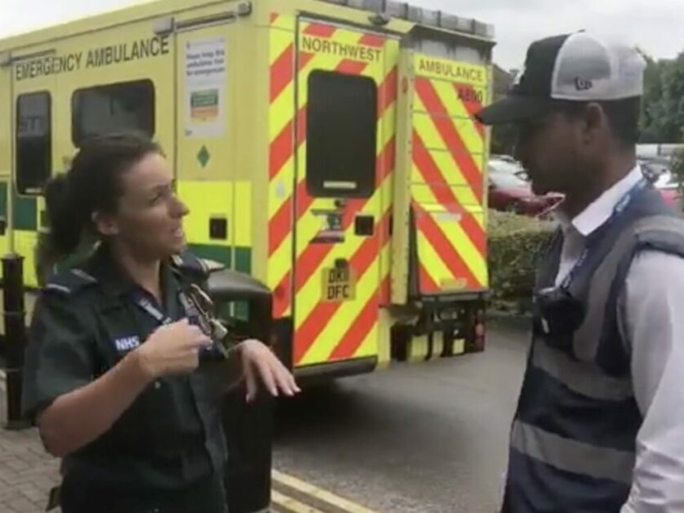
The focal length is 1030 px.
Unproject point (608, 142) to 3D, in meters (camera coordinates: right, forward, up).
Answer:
(0.50, 1.93, 0.21)

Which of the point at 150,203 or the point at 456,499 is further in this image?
the point at 456,499

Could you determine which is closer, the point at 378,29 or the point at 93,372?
the point at 93,372

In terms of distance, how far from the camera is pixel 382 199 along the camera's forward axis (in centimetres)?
718

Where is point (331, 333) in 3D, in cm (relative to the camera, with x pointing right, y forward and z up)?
(-7, 688, -51)

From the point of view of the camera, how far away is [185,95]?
698cm

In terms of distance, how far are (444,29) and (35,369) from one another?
18.6 feet

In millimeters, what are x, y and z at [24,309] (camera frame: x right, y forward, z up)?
(-2343, 7673, -389)

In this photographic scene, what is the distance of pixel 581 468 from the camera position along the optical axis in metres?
1.92

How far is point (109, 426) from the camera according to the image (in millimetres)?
2111

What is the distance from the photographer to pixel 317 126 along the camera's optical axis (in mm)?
6814

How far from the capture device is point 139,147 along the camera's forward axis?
8.02 feet

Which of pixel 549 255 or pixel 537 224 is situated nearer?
pixel 549 255

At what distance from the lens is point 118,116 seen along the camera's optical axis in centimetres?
763

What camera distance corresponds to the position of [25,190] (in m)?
8.97

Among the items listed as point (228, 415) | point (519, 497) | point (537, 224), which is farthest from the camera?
point (537, 224)

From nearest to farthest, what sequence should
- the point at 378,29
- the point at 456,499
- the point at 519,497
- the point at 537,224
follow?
the point at 519,497, the point at 456,499, the point at 378,29, the point at 537,224

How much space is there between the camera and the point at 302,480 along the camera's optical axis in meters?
6.18

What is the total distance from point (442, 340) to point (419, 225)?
3.00 ft

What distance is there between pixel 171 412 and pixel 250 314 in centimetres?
235

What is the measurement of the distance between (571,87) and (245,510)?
297 centimetres

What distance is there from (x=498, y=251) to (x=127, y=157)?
10005 millimetres

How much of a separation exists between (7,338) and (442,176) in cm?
322
